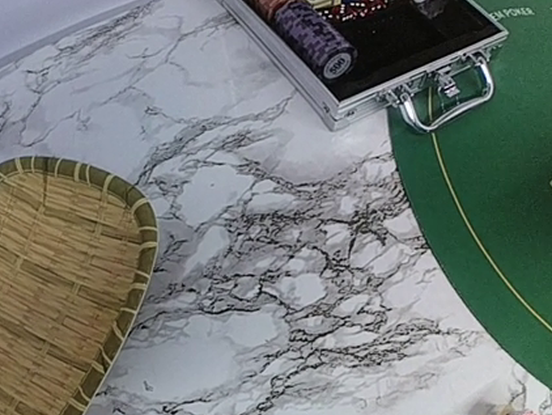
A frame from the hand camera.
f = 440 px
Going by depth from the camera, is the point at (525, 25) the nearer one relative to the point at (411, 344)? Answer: Nope.
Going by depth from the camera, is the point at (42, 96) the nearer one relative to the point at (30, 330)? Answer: Nope.
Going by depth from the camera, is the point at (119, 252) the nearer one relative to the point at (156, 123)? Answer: Yep.
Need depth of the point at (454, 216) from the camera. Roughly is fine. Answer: About 31 centimeters.
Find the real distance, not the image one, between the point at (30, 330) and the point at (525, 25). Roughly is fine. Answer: About 55 centimeters.
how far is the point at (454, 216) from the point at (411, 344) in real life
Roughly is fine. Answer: About 10 centimeters.
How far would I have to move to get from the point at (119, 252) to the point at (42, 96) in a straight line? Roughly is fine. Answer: About 20 centimeters.
